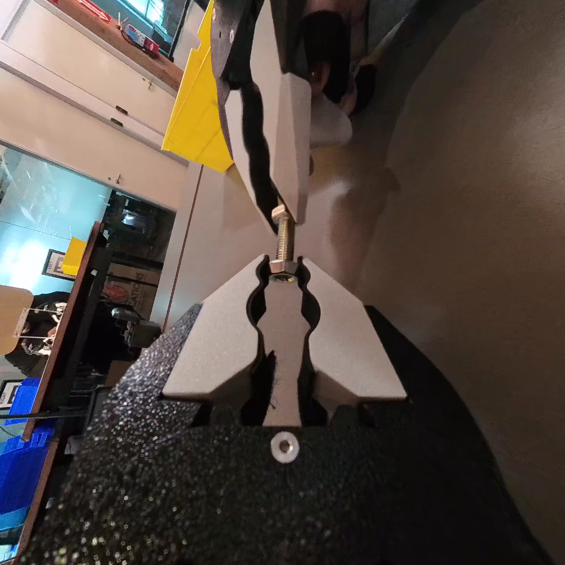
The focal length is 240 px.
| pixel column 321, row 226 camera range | 200 mm |
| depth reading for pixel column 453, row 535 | 39 mm |
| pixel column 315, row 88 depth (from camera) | 131 mm |
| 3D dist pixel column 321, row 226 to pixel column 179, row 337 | 152 mm |
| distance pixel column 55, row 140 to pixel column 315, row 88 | 4620 mm |
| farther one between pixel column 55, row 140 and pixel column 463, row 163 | pixel column 55, row 140 |
